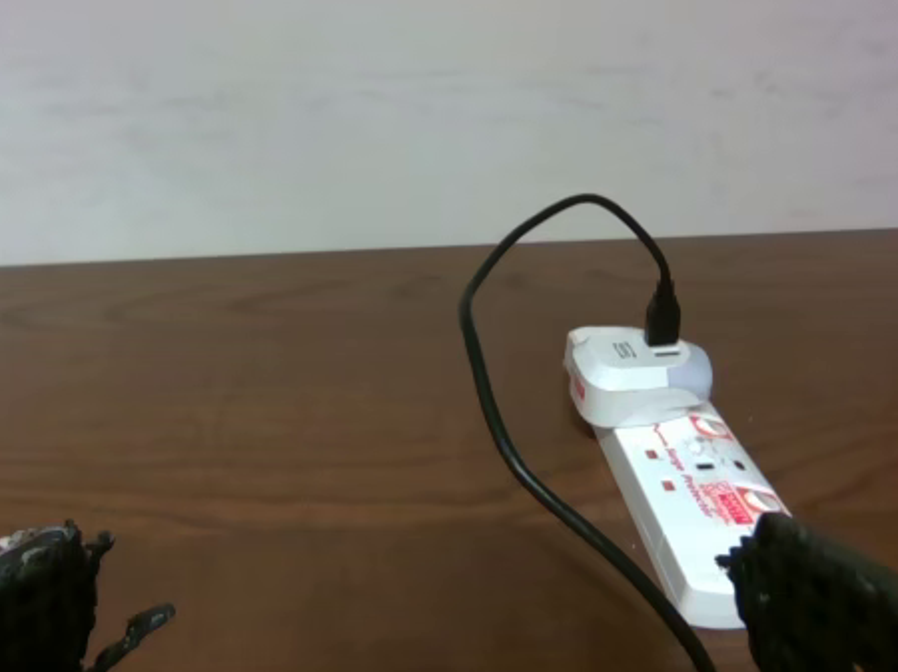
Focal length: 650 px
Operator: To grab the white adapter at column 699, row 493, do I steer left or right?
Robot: Should be right.
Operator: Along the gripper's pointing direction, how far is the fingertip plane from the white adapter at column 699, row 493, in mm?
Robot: Close to 170 mm.
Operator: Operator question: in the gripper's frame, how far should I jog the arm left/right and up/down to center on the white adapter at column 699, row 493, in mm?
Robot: Move 134 mm to the right and 112 mm down.
